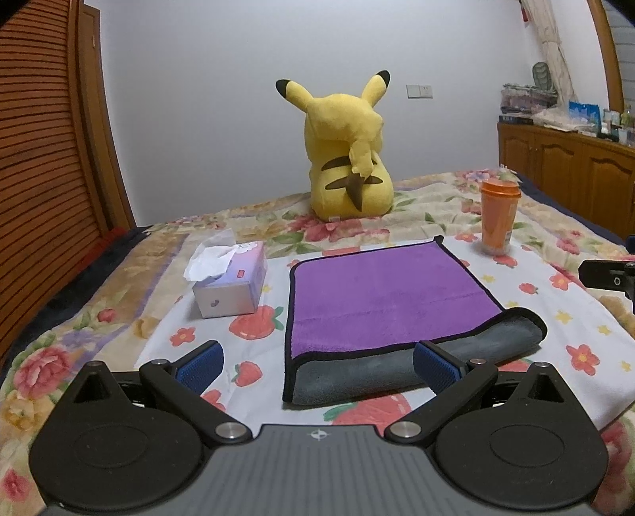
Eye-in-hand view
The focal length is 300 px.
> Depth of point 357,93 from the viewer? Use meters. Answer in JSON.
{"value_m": 1.535}
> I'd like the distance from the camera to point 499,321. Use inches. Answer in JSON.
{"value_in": 12.2}
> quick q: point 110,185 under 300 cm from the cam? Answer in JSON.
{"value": true}
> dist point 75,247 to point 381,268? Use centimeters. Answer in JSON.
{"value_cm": 82.0}
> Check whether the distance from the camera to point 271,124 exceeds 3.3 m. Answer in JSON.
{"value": false}
